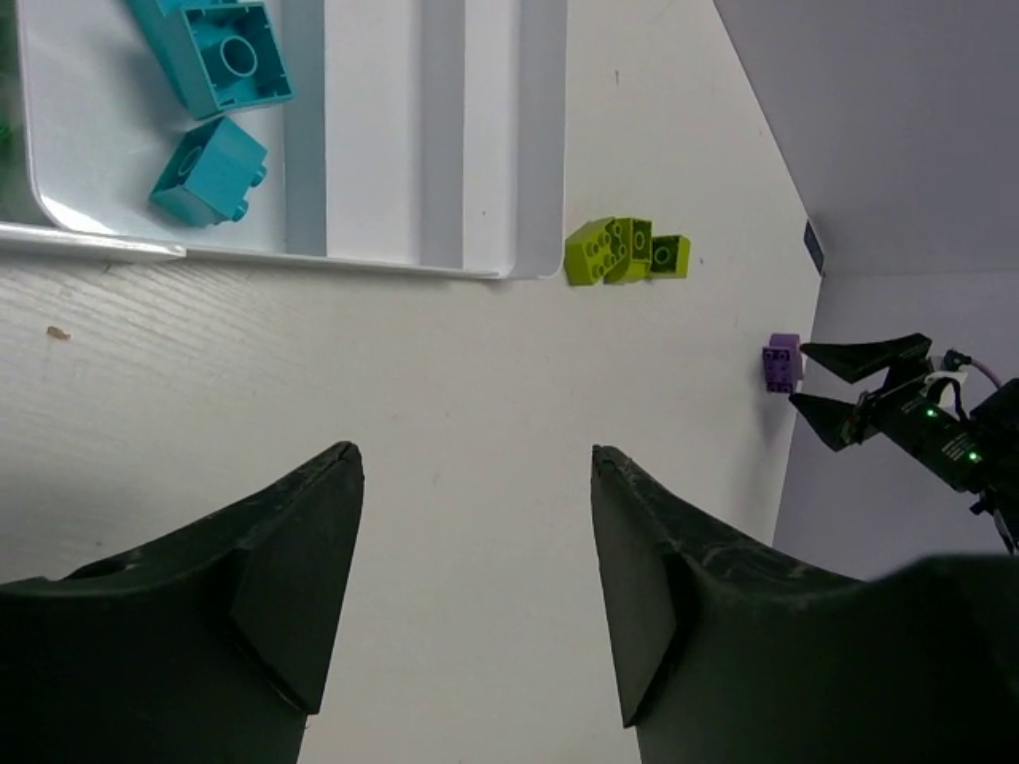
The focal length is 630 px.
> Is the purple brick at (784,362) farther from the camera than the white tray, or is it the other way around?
The purple brick.
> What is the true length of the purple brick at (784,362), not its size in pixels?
7.0 centimeters.
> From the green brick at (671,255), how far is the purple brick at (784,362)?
32.2 centimeters.
